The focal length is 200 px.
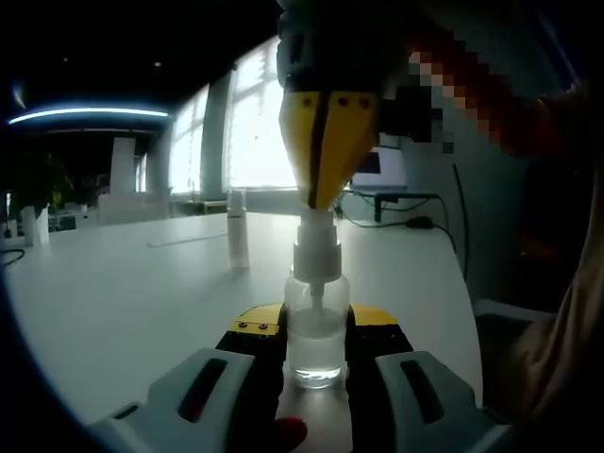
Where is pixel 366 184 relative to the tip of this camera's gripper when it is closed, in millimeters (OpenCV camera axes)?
(292, -224, 822)

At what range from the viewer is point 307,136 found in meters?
0.089

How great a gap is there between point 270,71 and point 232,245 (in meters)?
2.342

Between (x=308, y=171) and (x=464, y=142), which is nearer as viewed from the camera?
(x=308, y=171)

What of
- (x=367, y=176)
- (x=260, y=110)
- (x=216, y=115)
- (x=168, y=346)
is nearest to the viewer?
(x=168, y=346)

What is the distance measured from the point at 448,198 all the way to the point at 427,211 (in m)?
0.203

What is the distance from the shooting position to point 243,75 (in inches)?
80.59

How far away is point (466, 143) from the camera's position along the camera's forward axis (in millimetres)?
1045

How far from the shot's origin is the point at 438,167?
125.9cm

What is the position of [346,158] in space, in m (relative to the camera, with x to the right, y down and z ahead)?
(0.017, -0.028, 0.085)

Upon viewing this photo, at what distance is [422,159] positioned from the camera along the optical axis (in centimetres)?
132.4

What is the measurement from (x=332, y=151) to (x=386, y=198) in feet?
2.769

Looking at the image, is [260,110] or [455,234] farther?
[260,110]

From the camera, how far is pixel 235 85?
2.141 meters

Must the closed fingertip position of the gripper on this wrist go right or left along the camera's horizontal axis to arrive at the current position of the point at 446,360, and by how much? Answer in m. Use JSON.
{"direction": "right", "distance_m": 0.111}

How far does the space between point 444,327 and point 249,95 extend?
2.591 metres

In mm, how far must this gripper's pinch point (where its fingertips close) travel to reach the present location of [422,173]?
1550

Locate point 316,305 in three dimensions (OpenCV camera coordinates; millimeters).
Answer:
(4, 40, 87)

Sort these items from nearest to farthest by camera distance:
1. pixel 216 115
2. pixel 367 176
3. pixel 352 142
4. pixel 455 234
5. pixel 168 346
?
pixel 352 142 < pixel 168 346 < pixel 367 176 < pixel 455 234 < pixel 216 115

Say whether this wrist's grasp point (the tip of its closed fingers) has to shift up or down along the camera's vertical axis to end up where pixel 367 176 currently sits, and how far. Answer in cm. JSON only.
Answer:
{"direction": "up", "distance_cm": 26.2}

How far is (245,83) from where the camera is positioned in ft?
6.636

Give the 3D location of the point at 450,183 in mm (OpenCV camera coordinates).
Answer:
(1079, -273, 1212)

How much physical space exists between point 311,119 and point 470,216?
1.568 meters

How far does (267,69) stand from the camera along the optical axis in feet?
6.018

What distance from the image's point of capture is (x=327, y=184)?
90 mm

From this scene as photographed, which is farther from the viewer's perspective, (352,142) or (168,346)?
(168,346)

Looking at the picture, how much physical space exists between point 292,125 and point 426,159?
5.201ft
